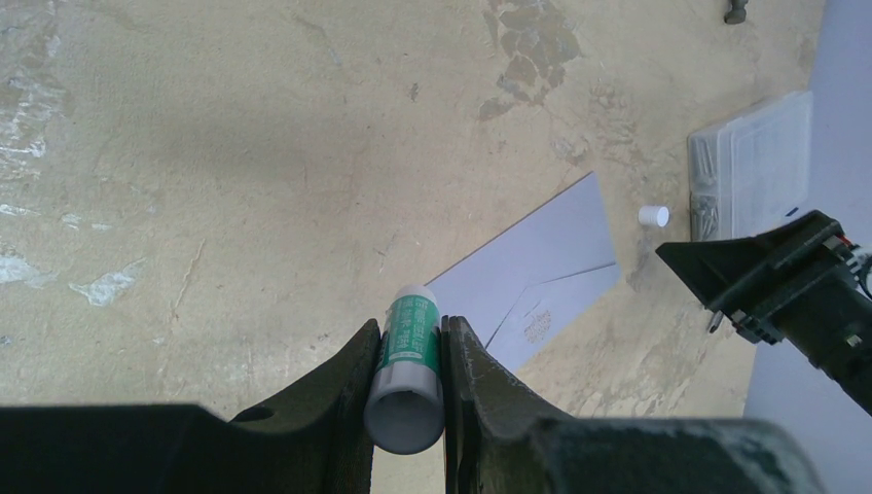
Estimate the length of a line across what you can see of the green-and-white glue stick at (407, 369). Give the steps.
Real span ≈ 1.6 cm
Endpoints: (376, 371), (439, 369)
Span in pixels = √((439 - 376)² + (371 - 369)²) = 63 px
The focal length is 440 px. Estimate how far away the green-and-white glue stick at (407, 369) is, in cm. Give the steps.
Depth = focal length · real span / span in pixels = 440 · 1.6 / 63 = 11.2 cm
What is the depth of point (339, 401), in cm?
8.1
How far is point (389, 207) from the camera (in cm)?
27.8
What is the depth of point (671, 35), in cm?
41.5
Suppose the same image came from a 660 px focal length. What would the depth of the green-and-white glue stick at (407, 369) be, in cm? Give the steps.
Depth = focal length · real span / span in pixels = 660 · 1.6 / 63 = 16.8 cm
